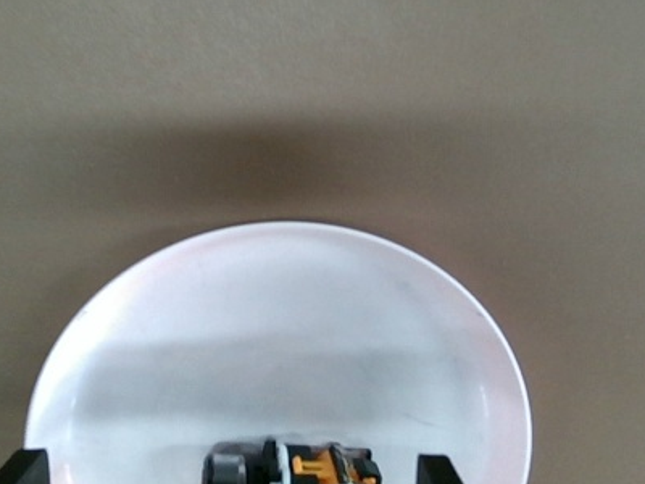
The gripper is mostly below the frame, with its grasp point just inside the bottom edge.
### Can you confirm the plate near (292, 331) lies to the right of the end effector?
yes

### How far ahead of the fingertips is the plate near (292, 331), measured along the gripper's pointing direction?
about 0.07 meters

